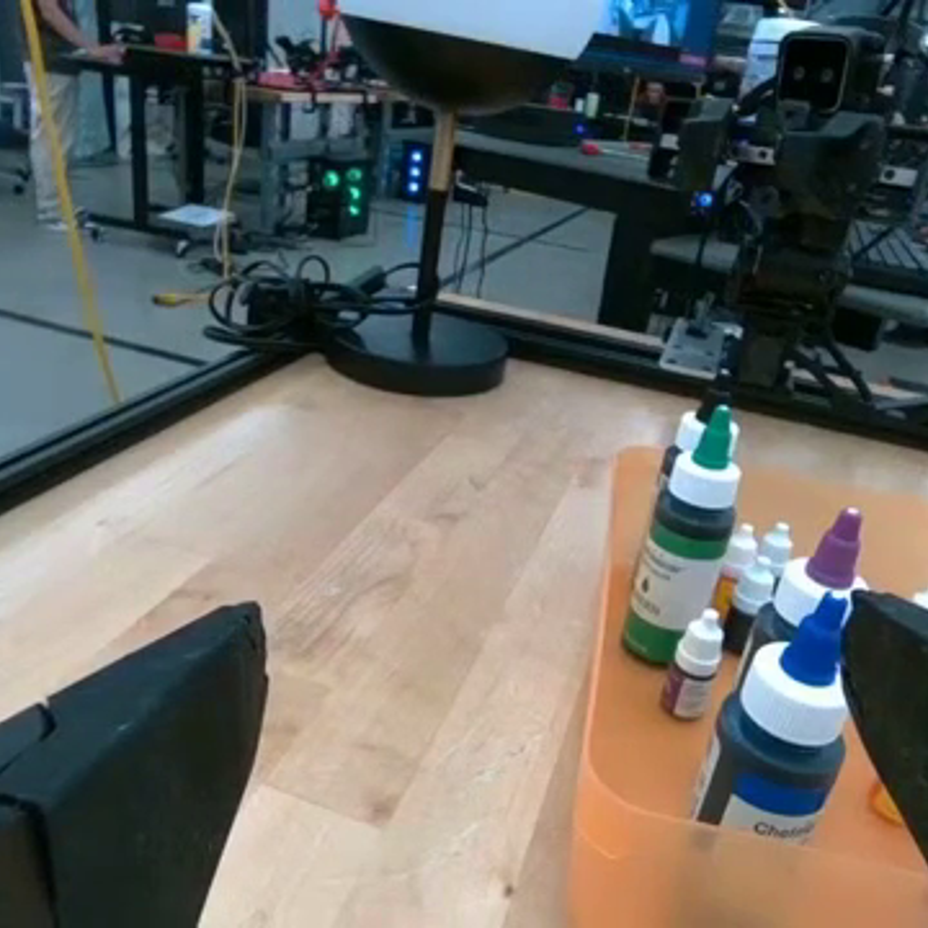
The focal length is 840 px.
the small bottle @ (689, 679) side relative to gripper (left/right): Right.
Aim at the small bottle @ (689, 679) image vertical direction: Down.
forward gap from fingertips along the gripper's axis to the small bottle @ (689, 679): 7.8 inches.
